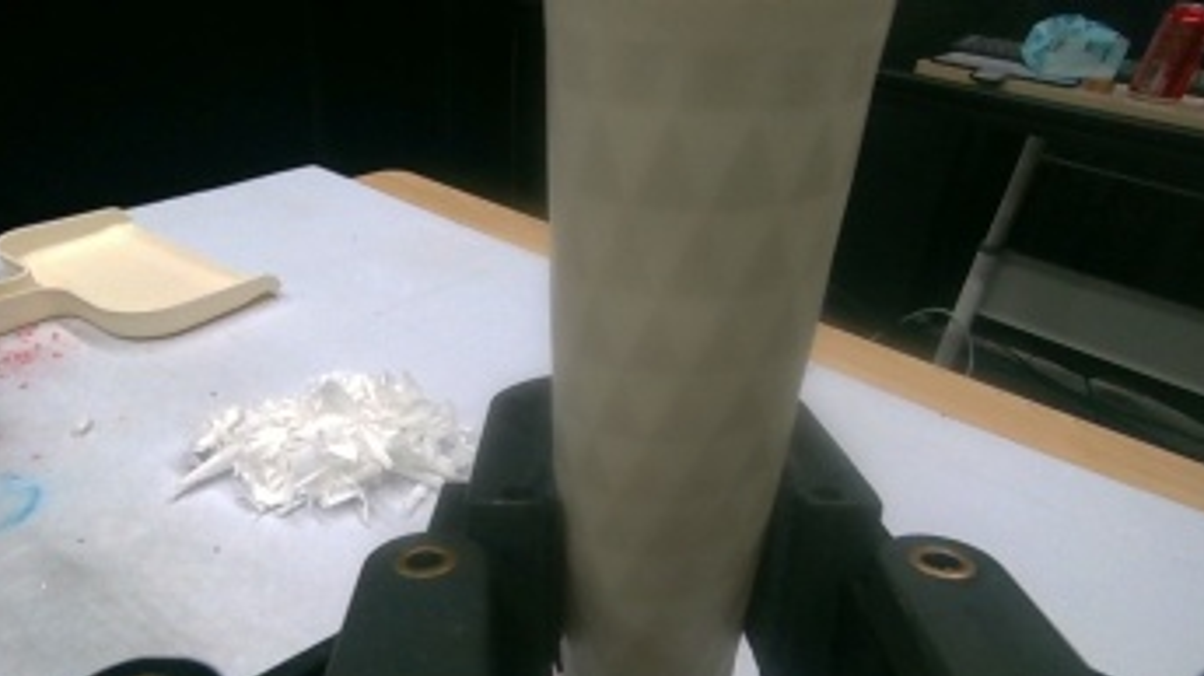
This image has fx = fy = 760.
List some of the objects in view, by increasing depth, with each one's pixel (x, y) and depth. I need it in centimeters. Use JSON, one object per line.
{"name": "white shredded paper pile", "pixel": [348, 439], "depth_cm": 33.8}
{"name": "light blue plastic bag", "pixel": [1079, 47], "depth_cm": 107.8}

